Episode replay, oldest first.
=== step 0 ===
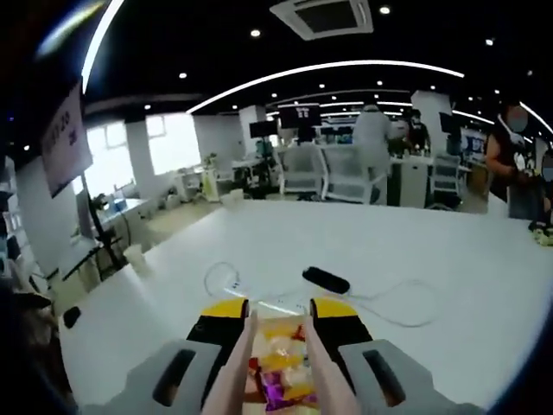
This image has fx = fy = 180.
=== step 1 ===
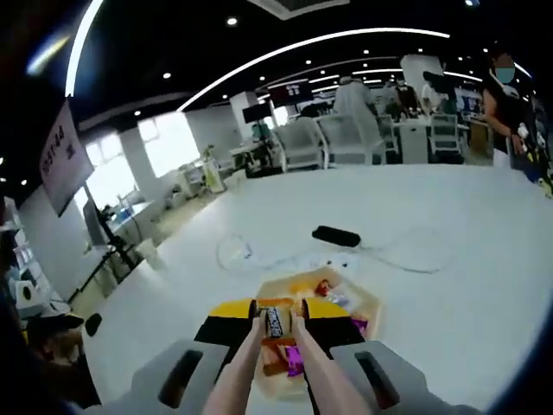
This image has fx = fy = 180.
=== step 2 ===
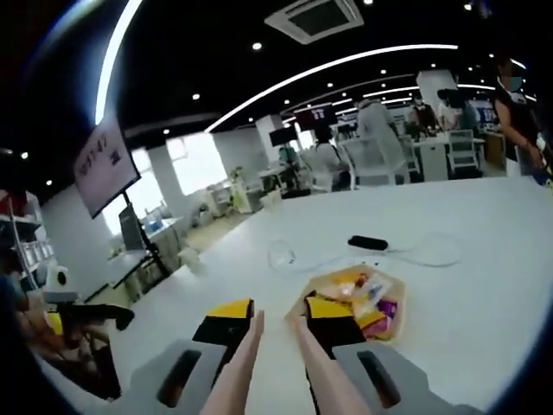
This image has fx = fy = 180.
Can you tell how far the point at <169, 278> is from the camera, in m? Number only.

0.62

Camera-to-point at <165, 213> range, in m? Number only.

3.91

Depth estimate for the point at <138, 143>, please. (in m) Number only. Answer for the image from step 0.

3.30

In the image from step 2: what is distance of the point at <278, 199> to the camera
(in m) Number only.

1.09

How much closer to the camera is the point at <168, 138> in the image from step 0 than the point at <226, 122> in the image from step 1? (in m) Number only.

1.50

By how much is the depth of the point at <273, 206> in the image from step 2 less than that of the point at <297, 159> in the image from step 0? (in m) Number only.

0.85

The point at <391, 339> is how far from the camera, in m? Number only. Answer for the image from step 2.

0.18

